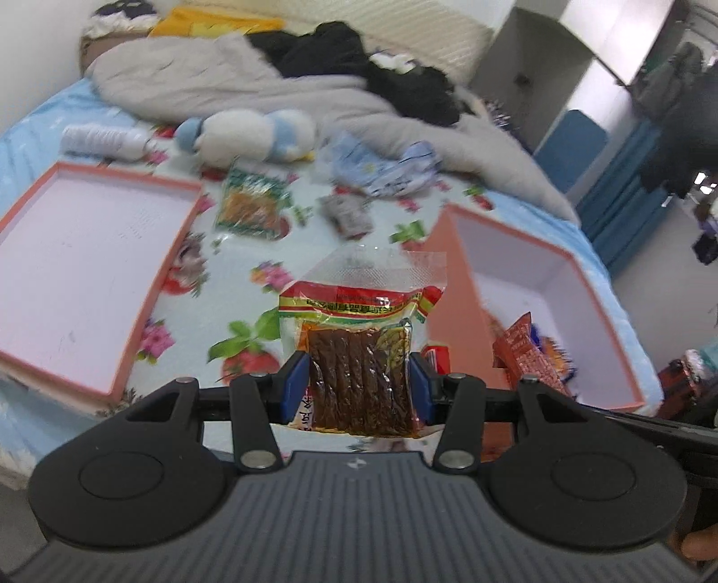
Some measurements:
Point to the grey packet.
348,213

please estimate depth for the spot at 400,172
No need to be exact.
63cm

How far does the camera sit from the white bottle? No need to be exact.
44cm

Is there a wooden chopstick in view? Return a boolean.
false

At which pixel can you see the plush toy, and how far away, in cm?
251,134, 49cm

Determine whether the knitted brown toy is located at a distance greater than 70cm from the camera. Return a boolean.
no knitted brown toy visible

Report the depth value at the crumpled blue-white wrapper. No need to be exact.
66cm

